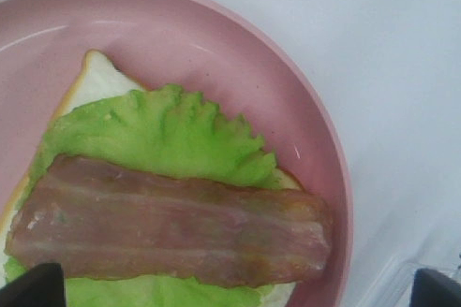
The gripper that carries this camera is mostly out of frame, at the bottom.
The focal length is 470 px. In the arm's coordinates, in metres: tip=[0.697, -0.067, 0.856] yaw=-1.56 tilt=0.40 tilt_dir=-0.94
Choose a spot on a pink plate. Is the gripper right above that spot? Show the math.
Pink plate: pixel (13, 48)
Going straight down, the gripper lands at: (177, 231)
Gap right in the image ≈ -0.059 m
Gap up in the image ≈ 0.073 m
Image right, in the arm's axes = (cos(yaw), sin(yaw)) = (cos(-1.56), sin(-1.56)) = (0.011, -1.000)
Image up, in the arm's axes = (-sin(yaw), cos(yaw)) = (1.000, 0.011)
Move = gap right · image right + gap up · image up = -0.059 · (0.011, -1.000) + 0.073 · (1.000, 0.011) = (0.072, 0.060) m
Target = tip + move = (0.697, -0.067) + (0.072, 0.060) = (0.769, -0.007) m
Length of the move = √(0.072² + 0.060²) = 0.094 m
Lined up (within 0.02 m)? 0.094 ≥ 0.02, so no
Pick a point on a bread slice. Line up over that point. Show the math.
Bread slice: pixel (98, 80)
Going straight down, the gripper lands at: (177, 231)
Gap right in the image ≈ -0.027 m
Gap up in the image ≈ 0.060 m
Image right, in the arm's axes = (cos(yaw), sin(yaw)) = (cos(-1.56), sin(-1.56)) = (0.011, -1.000)
Image up, in the arm's axes = (-sin(yaw), cos(yaw)) = (1.000, 0.011)
Move = gap right · image right + gap up · image up = -0.027 · (0.011, -1.000) + 0.060 · (1.000, 0.011) = (0.060, 0.028) m
Target = tip + move = (0.697, -0.067) + (0.060, 0.028) = (0.757, -0.039) m
Length of the move = √(0.060² + 0.028²) = 0.066 m
Already lined up (within 0.02 m)? 0.066 ≥ 0.02, so no
